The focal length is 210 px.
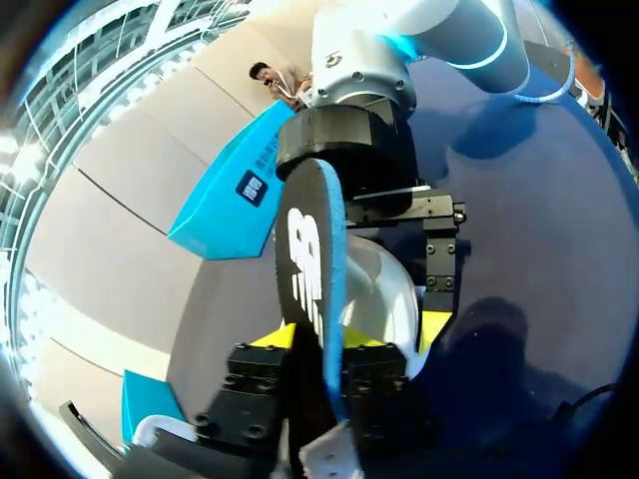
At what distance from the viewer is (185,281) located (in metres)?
1.315

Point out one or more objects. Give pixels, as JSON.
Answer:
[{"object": "shoe", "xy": [388, 289]}]

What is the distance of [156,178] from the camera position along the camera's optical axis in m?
1.204

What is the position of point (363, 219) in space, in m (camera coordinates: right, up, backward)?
(0.033, 0.018, -0.148)

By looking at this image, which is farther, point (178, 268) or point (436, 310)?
point (178, 268)

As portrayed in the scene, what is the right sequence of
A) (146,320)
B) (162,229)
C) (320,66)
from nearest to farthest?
(320,66), (146,320), (162,229)

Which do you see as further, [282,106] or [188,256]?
[188,256]

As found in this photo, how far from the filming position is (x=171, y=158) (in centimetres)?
132.0

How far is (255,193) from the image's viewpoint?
1.201 feet

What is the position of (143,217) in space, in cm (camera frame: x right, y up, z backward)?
(-122.2, 19.2, -109.8)

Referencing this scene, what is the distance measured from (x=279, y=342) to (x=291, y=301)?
0.085 ft

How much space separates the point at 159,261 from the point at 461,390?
1.616 m

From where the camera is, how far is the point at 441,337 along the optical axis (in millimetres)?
136

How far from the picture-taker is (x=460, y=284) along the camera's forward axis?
147 mm

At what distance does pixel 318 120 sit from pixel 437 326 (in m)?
0.137

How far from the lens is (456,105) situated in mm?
240

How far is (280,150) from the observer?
104 mm

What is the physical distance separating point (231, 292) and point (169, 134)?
69.62 inches
